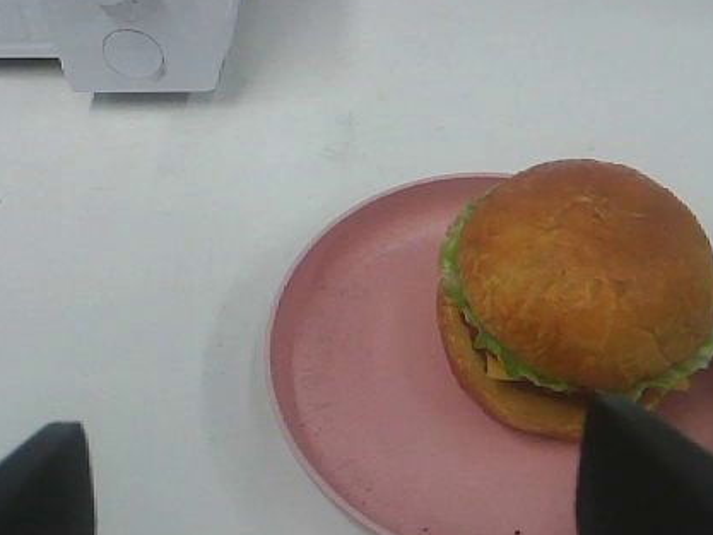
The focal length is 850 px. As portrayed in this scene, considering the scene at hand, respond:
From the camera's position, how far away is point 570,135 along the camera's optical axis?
517 millimetres

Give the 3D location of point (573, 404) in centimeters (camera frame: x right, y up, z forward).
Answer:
(9.1, -5.8, 36.7)

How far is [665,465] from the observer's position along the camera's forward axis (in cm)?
9.7

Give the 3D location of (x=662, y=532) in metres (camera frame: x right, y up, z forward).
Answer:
(0.034, -0.029, 0.098)

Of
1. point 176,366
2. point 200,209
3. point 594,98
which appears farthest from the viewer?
point 594,98

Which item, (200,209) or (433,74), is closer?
(200,209)

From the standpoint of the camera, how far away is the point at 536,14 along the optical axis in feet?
1.95

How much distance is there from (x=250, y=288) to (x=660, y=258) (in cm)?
21.0

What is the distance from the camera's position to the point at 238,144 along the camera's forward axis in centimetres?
51.9

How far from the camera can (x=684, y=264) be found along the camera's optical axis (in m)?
0.34

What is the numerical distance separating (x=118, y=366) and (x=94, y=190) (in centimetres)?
12.6

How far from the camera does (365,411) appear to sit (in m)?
0.40

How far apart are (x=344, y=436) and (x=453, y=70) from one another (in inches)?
10.73

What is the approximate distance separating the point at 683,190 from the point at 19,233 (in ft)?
1.23

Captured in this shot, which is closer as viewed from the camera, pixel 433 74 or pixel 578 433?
pixel 578 433

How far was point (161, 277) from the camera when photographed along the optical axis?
45.6cm

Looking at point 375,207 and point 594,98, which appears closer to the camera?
point 375,207

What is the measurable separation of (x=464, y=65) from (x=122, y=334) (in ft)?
0.93

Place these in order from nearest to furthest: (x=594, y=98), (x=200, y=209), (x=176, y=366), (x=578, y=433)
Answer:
(x=578, y=433)
(x=176, y=366)
(x=200, y=209)
(x=594, y=98)

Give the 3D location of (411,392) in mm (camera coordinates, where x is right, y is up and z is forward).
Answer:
(26, -59, 406)

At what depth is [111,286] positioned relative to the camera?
0.45m

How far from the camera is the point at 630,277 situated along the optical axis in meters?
0.33

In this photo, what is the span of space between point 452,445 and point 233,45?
327 millimetres
